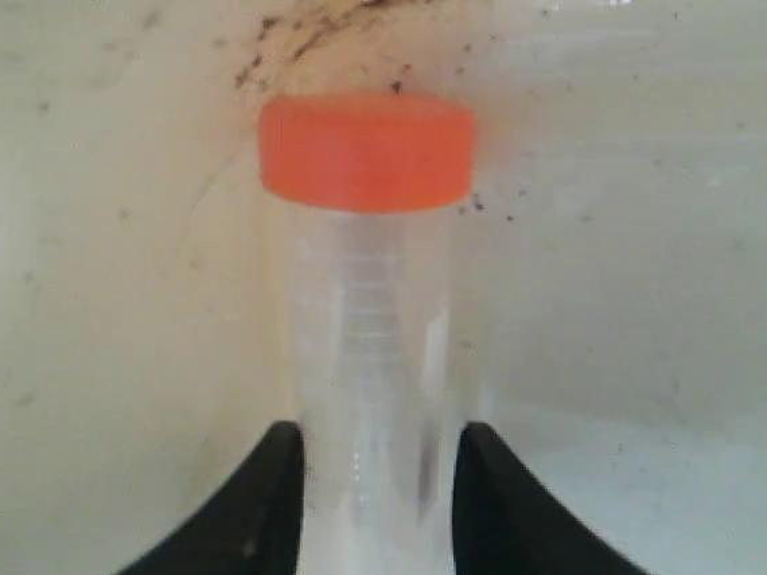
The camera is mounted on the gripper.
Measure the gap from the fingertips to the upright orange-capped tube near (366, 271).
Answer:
41 mm away.
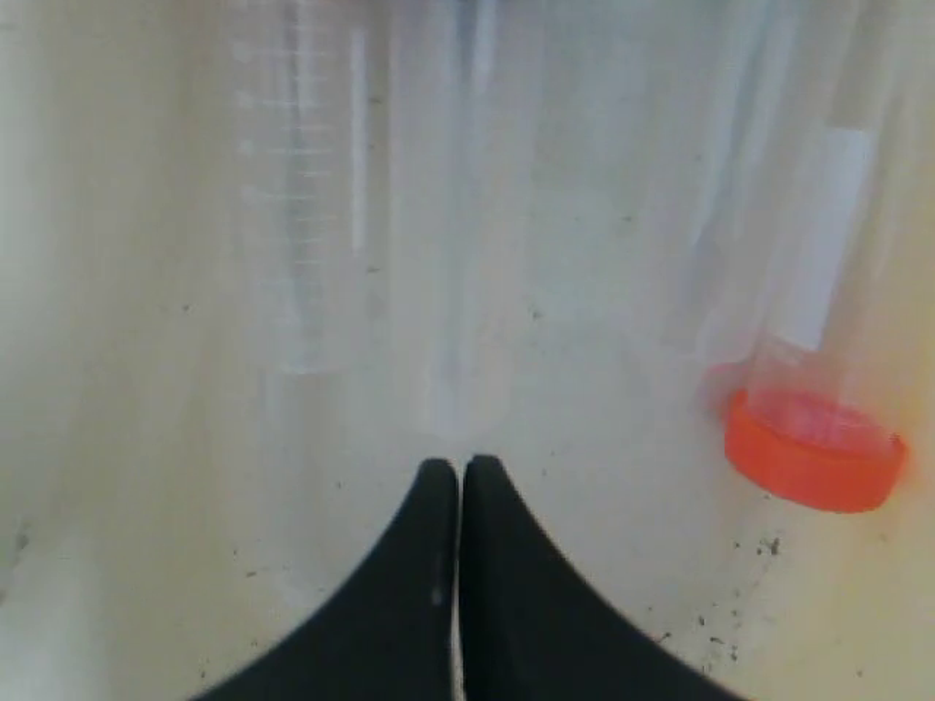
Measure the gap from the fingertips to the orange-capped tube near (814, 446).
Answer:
80 mm away.
